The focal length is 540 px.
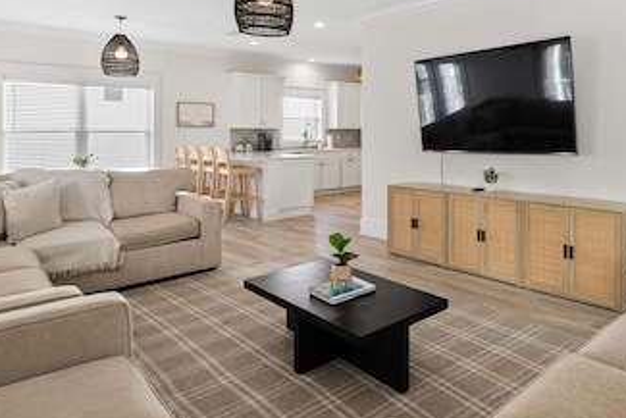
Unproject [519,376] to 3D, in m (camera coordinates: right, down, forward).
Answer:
(1.03, 0.84, 2.53)

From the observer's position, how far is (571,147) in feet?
12.7

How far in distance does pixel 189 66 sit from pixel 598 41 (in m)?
6.32

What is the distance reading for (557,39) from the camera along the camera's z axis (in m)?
3.83

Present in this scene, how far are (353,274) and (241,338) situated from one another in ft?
2.53

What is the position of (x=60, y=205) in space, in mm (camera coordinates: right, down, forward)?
(-1876, -18, 4659)

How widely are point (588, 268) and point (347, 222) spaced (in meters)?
3.99

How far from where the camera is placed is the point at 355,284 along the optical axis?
2.86 m

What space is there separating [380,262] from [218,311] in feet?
5.61

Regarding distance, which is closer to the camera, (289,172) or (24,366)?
(24,366)

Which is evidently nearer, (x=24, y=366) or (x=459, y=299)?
(x=24, y=366)

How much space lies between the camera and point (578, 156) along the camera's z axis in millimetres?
3983

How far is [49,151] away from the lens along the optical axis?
26.0 ft

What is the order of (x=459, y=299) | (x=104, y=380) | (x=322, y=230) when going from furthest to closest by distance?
1. (x=322, y=230)
2. (x=459, y=299)
3. (x=104, y=380)

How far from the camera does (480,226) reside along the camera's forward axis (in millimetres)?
4324

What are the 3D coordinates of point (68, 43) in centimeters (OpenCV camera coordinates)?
(-305, -213, 789)

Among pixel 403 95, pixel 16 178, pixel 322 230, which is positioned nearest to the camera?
pixel 16 178

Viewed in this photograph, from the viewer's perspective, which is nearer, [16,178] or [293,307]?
[293,307]

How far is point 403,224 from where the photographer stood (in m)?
5.09

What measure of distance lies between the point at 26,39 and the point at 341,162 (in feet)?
16.6

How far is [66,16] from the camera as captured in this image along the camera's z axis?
681cm

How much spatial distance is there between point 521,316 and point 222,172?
17.4 feet

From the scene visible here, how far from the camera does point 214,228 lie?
483cm
